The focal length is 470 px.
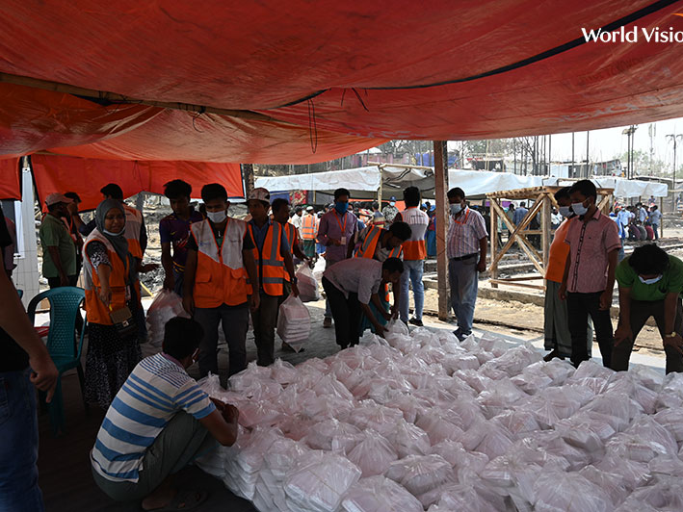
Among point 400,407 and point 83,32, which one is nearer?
point 83,32

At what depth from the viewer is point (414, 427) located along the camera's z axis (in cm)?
240

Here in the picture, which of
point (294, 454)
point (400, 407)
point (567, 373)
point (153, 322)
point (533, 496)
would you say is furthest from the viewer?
point (153, 322)

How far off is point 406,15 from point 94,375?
296 cm

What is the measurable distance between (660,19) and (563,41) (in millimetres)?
421

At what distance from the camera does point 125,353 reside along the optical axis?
3281 mm

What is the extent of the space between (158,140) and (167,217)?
1348 mm

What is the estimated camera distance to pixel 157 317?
4234 millimetres

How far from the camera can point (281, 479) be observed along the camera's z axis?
2.09 metres

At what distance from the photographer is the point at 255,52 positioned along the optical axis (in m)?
2.34

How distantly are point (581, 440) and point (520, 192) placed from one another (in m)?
6.10

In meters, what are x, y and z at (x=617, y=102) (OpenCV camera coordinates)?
(2.12, -1.18, 3.56)

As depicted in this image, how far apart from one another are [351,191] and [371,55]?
42.0 feet

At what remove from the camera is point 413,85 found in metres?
3.16

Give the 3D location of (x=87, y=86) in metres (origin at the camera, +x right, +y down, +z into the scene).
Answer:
(-1.59, -1.06, 2.94)

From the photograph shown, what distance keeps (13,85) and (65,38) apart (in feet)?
4.15

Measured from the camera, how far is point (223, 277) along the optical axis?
3.36 m

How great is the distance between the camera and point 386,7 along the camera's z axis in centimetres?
184

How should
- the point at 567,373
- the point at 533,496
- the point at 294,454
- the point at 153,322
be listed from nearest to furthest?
1. the point at 533,496
2. the point at 294,454
3. the point at 567,373
4. the point at 153,322

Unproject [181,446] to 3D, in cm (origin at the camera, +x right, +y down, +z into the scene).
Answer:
(-73, 87, 214)

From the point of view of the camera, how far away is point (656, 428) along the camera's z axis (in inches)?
92.5

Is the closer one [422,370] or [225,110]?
[422,370]

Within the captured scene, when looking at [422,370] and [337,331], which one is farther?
[337,331]
